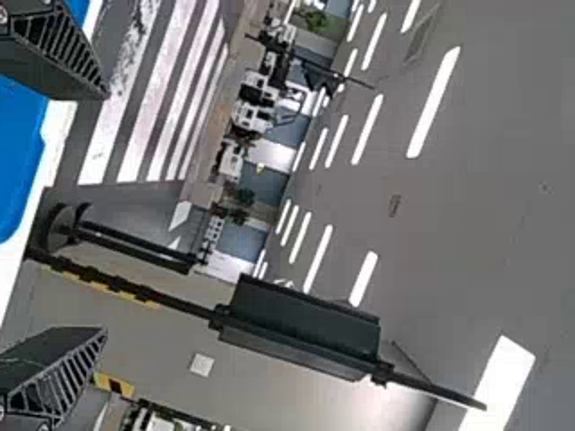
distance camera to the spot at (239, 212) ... 12.05 m.
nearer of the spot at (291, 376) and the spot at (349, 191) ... The spot at (291, 376).
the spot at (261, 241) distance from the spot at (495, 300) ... 10.21 m.
